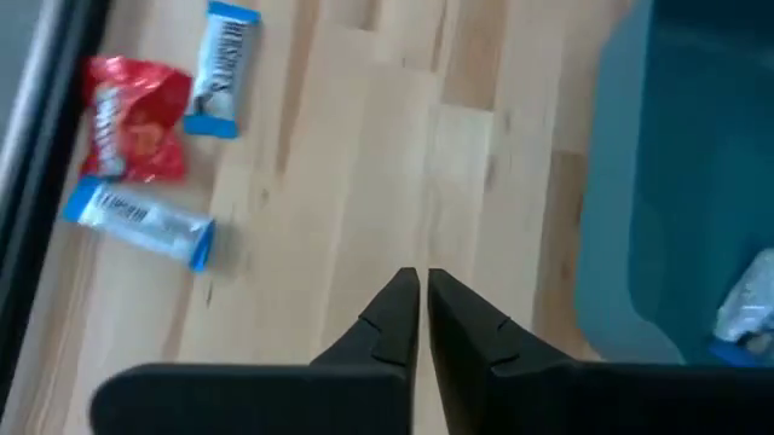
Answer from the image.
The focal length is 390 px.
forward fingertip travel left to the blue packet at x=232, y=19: 20 cm
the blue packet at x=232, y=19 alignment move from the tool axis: left 12 cm, up 9 cm
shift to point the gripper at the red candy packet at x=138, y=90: left 17 cm, up 5 cm
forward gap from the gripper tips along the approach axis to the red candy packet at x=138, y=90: 16 cm
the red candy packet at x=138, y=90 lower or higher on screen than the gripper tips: higher
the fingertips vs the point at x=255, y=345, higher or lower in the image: higher
